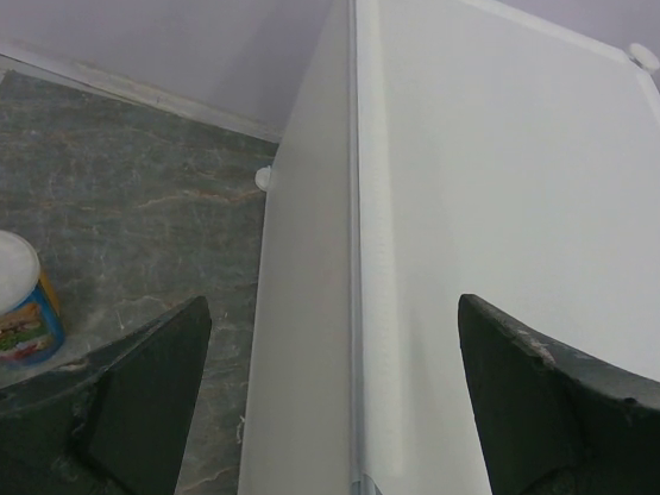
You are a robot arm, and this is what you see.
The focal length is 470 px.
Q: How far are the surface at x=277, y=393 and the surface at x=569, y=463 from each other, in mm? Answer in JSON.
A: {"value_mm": 281}
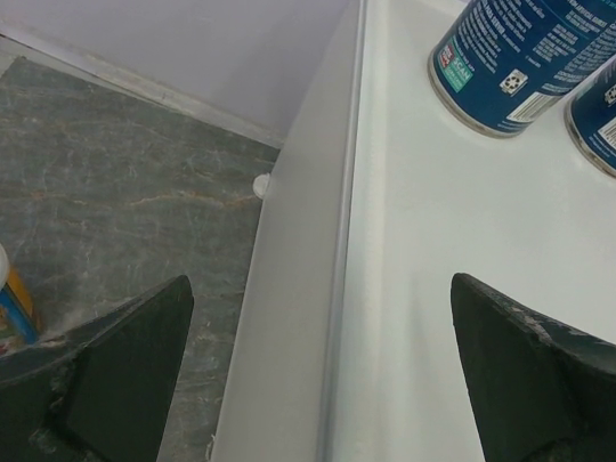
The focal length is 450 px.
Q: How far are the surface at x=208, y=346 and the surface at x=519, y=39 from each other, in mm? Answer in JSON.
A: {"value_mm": 387}
